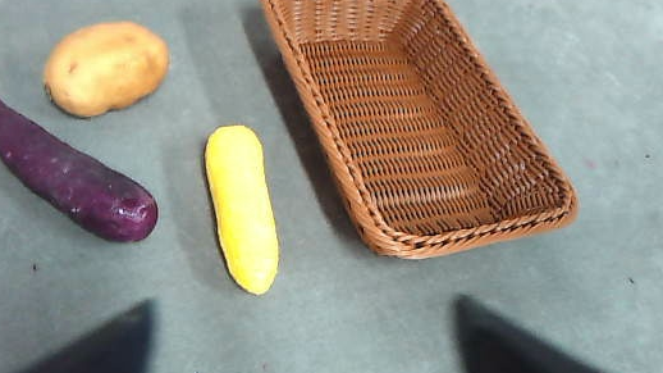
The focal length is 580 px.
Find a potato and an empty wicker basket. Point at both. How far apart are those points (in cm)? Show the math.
Potato: at (106, 66), depth ≈ 41.7 cm
Empty wicker basket: at (534, 174), depth ≈ 47.5 cm
Gap in the image plane ≈ 33.7 cm
Depth gap = 47.5 − 41.7 = 5.8 cm
Straight-line distance = √(gap in the image plane² + depth gap²) = √(33.7² + 5.8²) = 34.2 cm
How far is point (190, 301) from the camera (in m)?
0.385
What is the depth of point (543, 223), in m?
0.432
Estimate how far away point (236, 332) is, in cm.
38.2
